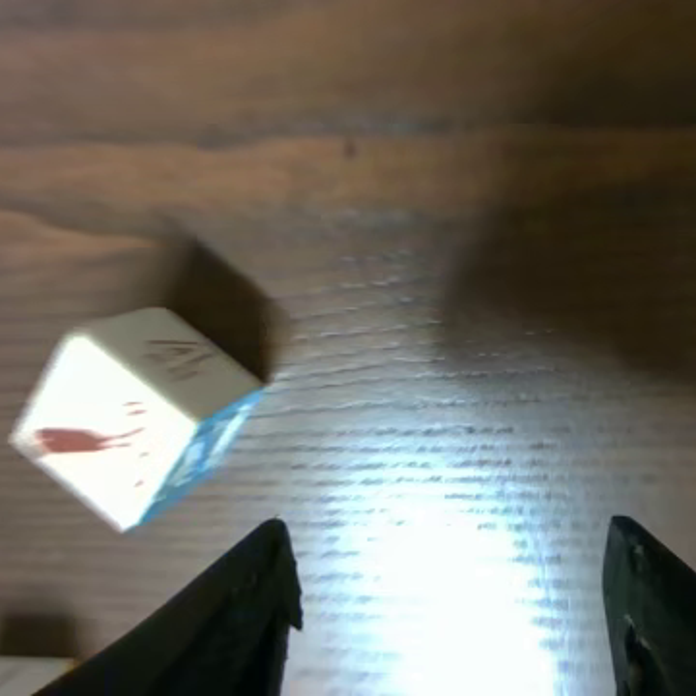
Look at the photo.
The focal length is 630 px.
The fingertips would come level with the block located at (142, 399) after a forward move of 3.0 cm.
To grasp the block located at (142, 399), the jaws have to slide left.
